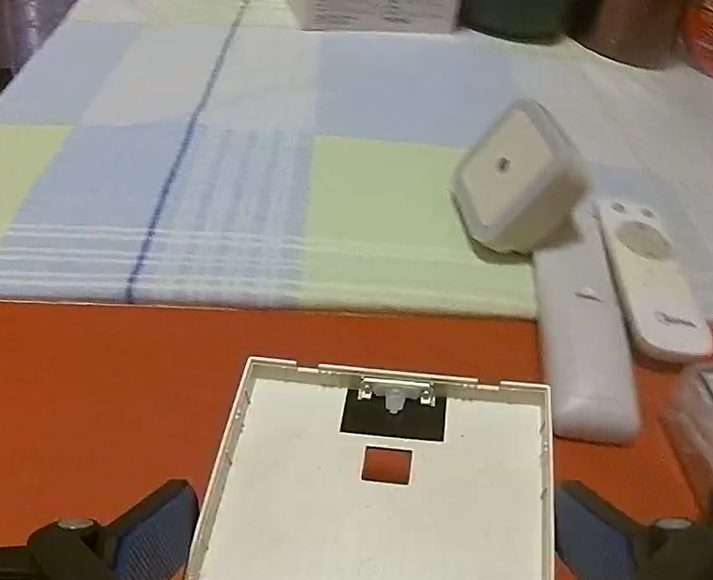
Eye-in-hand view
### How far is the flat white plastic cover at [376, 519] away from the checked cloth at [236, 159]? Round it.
0.25 metres

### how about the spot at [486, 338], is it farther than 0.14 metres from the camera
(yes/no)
Yes

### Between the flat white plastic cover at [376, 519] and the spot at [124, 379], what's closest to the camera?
The flat white plastic cover at [376, 519]

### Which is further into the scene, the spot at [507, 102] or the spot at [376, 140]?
The spot at [507, 102]

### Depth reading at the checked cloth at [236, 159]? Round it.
0.35 metres

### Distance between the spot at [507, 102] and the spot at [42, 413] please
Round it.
0.36 metres

